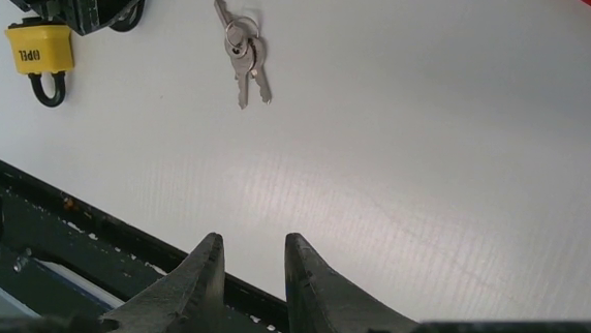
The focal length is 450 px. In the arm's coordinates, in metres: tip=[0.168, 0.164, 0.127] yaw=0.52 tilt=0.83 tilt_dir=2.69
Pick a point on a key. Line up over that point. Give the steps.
Key: at (255, 41)
Spot straight below the gripper: (369, 176)
Error right in the image ≈ -0.070 m
Error up in the image ≈ 0.076 m
Image right, in the arm's axes = (cos(yaw), sin(yaw)) = (cos(0.52), sin(0.52)) = (0.868, 0.497)
Image up, in the arm's axes = (-sin(yaw), cos(yaw)) = (-0.497, 0.868)
Move = error right × image right + error up × image up = -0.070 × (0.868, 0.497) + 0.076 × (-0.497, 0.868) = (-0.099, 0.031) m
Target = tip + move = (0.168, 0.164) + (-0.099, 0.031) = (0.069, 0.195) m
Distance to move = √((-0.099)² + 0.031²) = 0.104 m
Lined up before the move (within 0.02 m)? 0.104 ≥ 0.02, so no
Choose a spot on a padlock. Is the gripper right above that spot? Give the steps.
Padlock: at (39, 36)
Spot straight below the gripper: (369, 176)
Error right in the image ≈ -0.241 m
Error up in the image ≈ 0.088 m
Image right, in the arm's axes = (cos(yaw), sin(yaw)) = (cos(0.52), sin(0.52)) = (0.868, 0.497)
Image up, in the arm's axes = (-sin(yaw), cos(yaw)) = (-0.497, 0.868)
Move = error right × image right + error up × image up = -0.241 × (0.868, 0.497) + 0.088 × (-0.497, 0.868) = (-0.253, -0.043) m
Target = tip + move = (0.168, 0.164) + (-0.253, -0.043) = (-0.085, 0.121) m
Distance to move = √((-0.253)² + (-0.043)²) = 0.257 m
Lined up (within 0.02 m)? 0.257 ≥ 0.02, so no
